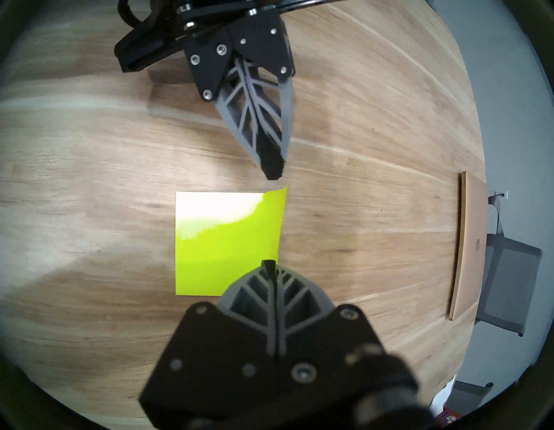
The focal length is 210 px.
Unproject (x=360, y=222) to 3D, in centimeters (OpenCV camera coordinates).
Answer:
(10.1, 1.4, 23.9)

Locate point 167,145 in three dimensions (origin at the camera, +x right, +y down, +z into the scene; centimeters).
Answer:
(-8.0, -4.9, 15.2)

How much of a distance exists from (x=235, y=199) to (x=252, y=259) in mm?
53

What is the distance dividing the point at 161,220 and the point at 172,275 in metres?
0.043

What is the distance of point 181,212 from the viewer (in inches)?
6.16

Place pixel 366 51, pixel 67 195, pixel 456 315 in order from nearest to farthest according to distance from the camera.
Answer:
pixel 67 195
pixel 366 51
pixel 456 315

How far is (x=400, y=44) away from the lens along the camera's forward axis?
28.9cm

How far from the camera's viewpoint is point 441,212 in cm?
32.8

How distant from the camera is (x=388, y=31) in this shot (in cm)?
27.6

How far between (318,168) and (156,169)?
5.81 inches

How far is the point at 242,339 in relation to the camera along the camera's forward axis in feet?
0.192

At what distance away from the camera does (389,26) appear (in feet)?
0.917

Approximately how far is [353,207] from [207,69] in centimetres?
19.4

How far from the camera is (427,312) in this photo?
1.049 ft

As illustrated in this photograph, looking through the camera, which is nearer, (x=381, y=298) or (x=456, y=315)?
(x=381, y=298)

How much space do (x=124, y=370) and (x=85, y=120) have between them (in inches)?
7.60

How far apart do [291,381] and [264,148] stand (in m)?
0.115

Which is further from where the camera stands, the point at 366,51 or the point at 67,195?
the point at 366,51

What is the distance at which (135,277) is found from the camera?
14.3 centimetres

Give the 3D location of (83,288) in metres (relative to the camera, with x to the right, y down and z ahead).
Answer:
(-0.136, 0.056, 0.126)

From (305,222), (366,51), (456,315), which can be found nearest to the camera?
(305,222)

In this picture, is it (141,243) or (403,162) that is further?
(403,162)

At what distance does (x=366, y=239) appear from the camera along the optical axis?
0.243m
